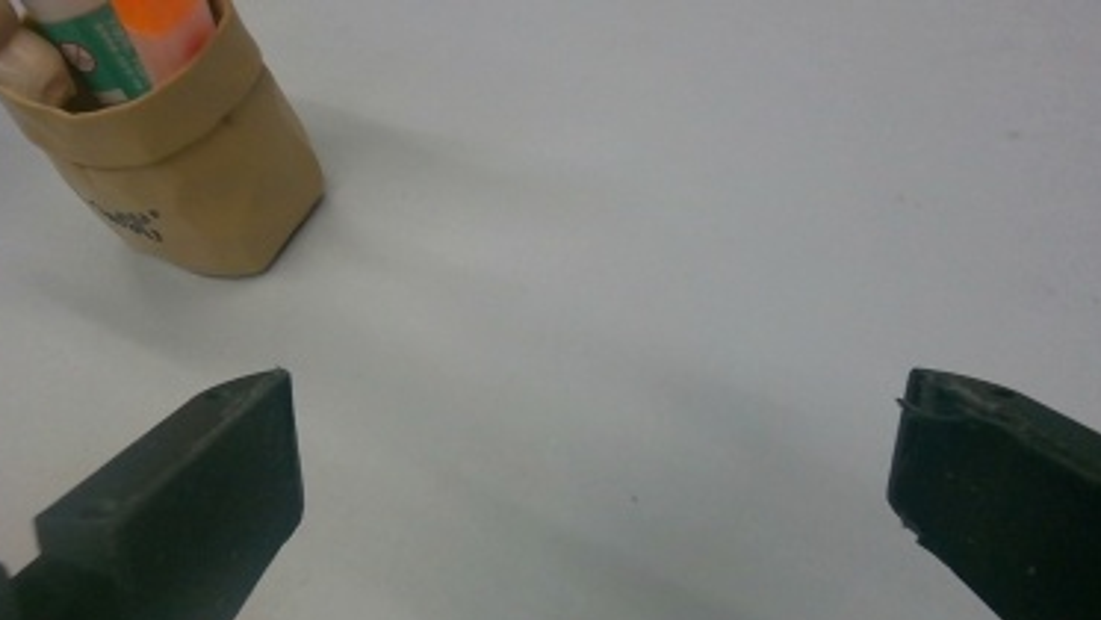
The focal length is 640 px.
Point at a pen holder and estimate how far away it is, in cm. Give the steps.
Pixel: (187, 163)
Edge pixels: (88, 205), (281, 96)
Size in the image = √((281 - 88)² + (205 - 96)²) = 222 px
True size ≈ 7.2 cm
Depth = focal length · true size / size in the image = 640 · 7.2 / 222 = 20.8 cm
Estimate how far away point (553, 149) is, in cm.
24.9
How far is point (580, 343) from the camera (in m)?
0.20
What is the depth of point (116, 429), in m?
0.21
